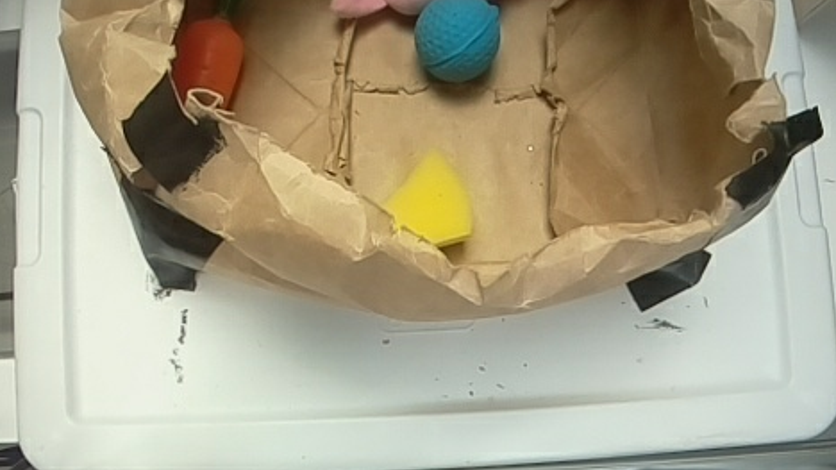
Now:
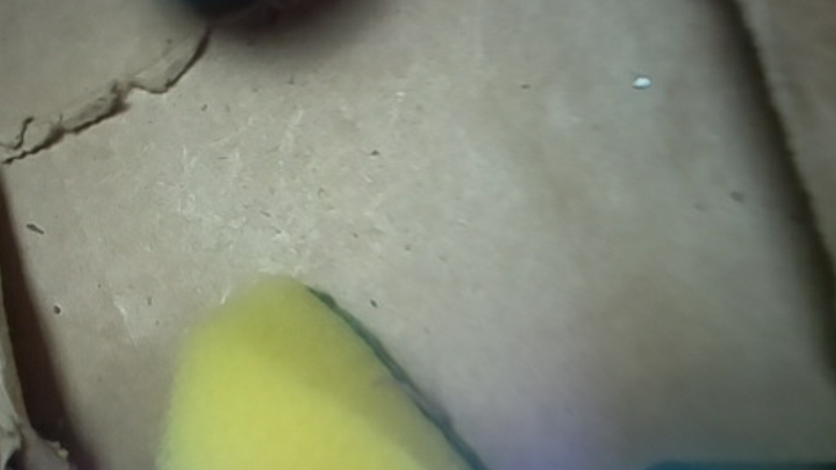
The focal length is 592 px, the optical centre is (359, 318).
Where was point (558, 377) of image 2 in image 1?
[483, 208]
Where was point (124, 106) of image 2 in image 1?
[397, 93]
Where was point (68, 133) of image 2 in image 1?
[378, 92]
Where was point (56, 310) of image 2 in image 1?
[355, 137]
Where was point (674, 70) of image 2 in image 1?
[538, 148]
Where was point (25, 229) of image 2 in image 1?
[354, 112]
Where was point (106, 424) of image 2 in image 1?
[358, 173]
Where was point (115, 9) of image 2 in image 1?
[405, 65]
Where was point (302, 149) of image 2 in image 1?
[442, 127]
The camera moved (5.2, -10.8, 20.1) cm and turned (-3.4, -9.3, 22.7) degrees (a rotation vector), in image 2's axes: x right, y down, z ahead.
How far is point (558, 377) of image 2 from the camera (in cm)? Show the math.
Same point in image 1: (483, 208)
Lens distortion: small
With the camera's turn undone = (483, 208) rotated by (3.4, 9.3, -22.7) degrees = (524, 105)
Disparity in y = 105 - 377 = -272 px
Pixels from centre = 105 - 318 = -213 px
Depth = (focal length * move down - pixels from centre * move ahead) / disparity = (592 * (-10.8) - (-213) * 20.1) / (-272) = (-6393.6 - (-4281.3)) / (-272) = -2112.3 / (-272) = 7.8 cm
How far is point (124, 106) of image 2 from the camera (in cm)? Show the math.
Same point in image 1: (397, 93)
Lens distortion: small
With the camera's turn undone = (397, 93) rotated by (3.4, 9.3, -22.7) degrees = (394, 34)
Disparity in x = 394 - 124 = 270 px
Pixels from centre = 394 - 359 = 35 px
Depth = (focal length * move right - pixels from centre * move ahead) / disparity = (592 * 5.2 - 35 * 20.1) / 270 = (3078.4 - 703.5) / 270 = 2374.9 / 270 = 8.8 cm
